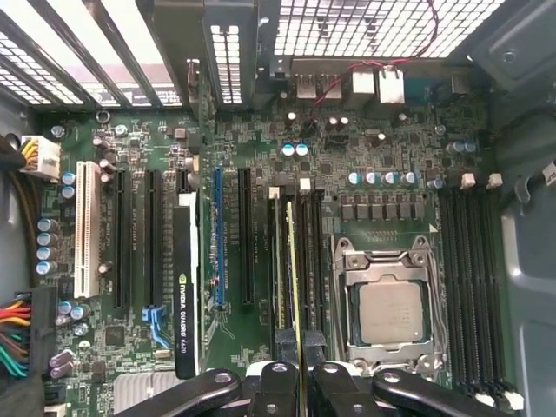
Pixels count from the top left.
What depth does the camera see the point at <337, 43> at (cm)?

20.0 cm

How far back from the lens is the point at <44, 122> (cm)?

23.0 cm

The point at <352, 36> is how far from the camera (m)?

0.193 m

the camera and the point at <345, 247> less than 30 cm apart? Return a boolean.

true

